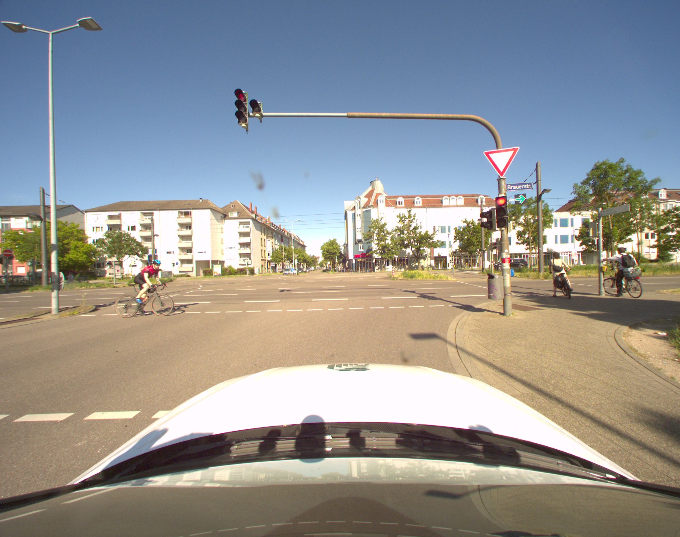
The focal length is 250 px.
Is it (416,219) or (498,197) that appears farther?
(416,219)

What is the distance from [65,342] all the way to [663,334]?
1170 centimetres

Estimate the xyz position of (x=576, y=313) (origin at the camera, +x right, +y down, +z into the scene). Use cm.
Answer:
(603, 118, 662)

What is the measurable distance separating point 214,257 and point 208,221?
26.1 ft

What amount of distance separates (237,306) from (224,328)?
374 cm

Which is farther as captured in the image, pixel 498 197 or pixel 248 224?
pixel 248 224

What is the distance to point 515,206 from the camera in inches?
1073

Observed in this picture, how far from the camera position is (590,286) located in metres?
13.2

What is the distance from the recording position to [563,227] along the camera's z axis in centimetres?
5130

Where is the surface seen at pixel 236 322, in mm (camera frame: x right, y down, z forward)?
(-2967, 1490, 6974)

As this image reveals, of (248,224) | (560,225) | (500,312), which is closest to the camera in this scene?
(500,312)

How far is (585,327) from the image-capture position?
5.27 m

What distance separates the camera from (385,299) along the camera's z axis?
1056 centimetres

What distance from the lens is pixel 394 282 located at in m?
18.9

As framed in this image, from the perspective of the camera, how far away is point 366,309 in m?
8.50

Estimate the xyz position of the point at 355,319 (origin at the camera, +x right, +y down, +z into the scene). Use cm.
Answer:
(30, 142, 695)

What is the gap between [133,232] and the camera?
55666 millimetres

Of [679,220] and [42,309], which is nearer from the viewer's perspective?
[42,309]

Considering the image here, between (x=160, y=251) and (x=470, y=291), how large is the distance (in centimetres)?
6378

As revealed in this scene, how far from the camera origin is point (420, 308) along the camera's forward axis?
8.21 meters

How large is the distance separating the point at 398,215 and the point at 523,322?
47446 millimetres

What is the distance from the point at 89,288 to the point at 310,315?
2503 cm

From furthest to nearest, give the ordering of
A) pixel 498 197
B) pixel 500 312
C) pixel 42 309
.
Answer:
pixel 42 309
pixel 500 312
pixel 498 197
